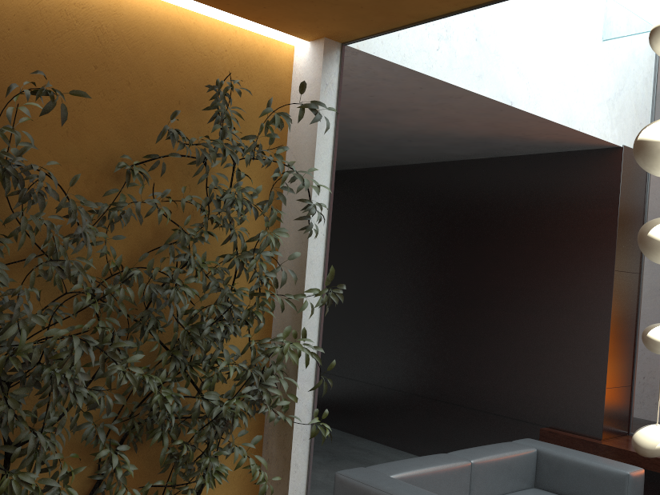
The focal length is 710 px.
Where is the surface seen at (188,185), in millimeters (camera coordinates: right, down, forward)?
(-687, -299, 3469)

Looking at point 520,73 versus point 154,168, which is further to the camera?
point 520,73

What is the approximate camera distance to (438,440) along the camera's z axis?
6.95m

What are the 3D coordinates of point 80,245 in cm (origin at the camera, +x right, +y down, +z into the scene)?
(-100, -1, 287)

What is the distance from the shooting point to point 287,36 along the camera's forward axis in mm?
3928

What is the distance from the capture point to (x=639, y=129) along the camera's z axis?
19.5 ft

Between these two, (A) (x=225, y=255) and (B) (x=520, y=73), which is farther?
(B) (x=520, y=73)

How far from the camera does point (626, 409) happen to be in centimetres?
593

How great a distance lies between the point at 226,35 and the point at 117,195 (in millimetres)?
1042

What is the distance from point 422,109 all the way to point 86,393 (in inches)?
127

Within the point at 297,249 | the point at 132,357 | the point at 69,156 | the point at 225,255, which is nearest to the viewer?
the point at 132,357

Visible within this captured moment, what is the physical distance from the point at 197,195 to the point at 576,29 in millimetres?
3327

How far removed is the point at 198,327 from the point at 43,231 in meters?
0.78

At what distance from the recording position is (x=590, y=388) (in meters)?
5.78

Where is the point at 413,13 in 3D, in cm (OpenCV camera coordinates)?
(38, -107, 325)

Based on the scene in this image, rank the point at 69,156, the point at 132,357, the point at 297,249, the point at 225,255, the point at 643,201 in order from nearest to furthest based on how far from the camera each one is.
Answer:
1. the point at 132,357
2. the point at 69,156
3. the point at 225,255
4. the point at 297,249
5. the point at 643,201

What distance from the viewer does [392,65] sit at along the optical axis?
4.06 metres

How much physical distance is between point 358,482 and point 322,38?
240 cm

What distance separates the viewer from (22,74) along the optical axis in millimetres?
2962

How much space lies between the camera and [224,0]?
10.8 feet

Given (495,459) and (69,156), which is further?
(495,459)

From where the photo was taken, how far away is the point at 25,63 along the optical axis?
117 inches

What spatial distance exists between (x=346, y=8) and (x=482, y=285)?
3.97 meters
